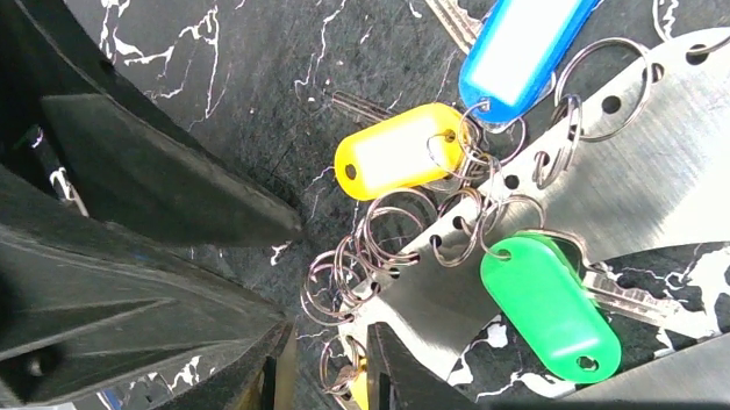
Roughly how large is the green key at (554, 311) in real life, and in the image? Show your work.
Real size ≈ 4.8 cm
Edges: (501, 240), (605, 379)
Apparent size = √((605 - 501)² + (379 - 240)²) = 174 px
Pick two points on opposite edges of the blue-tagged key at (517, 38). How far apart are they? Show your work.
Real size ≈ 2.2 cm
Edges: (487, 20), (557, 64)
Apparent size = √((557 - 487)² + (64 - 20)²) = 83 px
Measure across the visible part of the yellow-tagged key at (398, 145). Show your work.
Real size ≈ 2.2 cm
Edges: (389, 118), (412, 186)
Apparent size = √((412 - 389)² + (186 - 118)²) = 72 px
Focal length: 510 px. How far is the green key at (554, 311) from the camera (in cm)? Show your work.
Depth = focal length × real size / apparent size = 510 × 4.8 / 174 = 14.1 cm
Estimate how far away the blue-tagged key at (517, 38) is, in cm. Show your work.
Depth = focal length × real size / apparent size = 510 × 2.2 / 83 = 13.5 cm
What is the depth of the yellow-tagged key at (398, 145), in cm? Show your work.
Depth = focal length × real size / apparent size = 510 × 2.2 / 72 = 15.6 cm
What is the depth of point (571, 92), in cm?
12.8
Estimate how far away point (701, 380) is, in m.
0.127
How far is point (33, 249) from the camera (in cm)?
11.1
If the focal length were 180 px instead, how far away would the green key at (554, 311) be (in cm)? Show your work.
Depth = focal length × real size / apparent size = 180 × 4.8 / 174 = 5.0 cm
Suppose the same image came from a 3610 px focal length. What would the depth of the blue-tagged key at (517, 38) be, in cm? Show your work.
Depth = focal length × real size / apparent size = 3610 × 2.2 / 83 = 95.7 cm
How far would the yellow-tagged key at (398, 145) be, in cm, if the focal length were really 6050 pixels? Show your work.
Depth = focal length × real size / apparent size = 6050 × 2.2 / 72 = 184.9 cm
